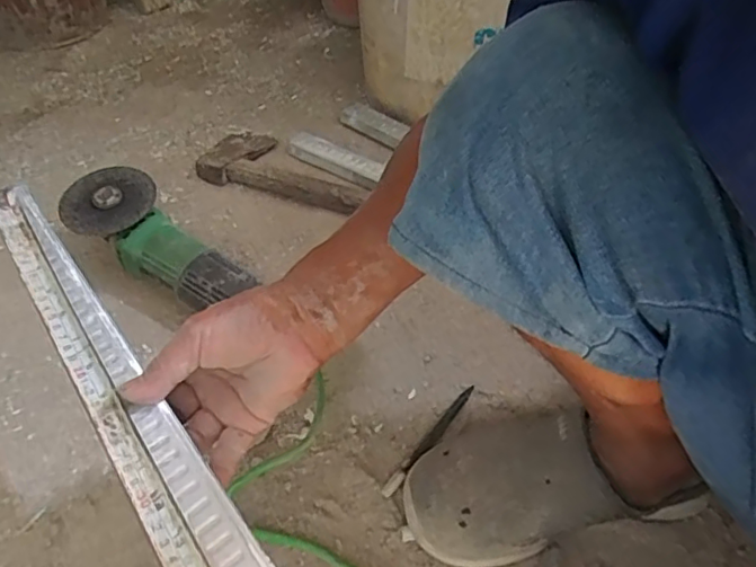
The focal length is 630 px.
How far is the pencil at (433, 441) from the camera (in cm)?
55.2
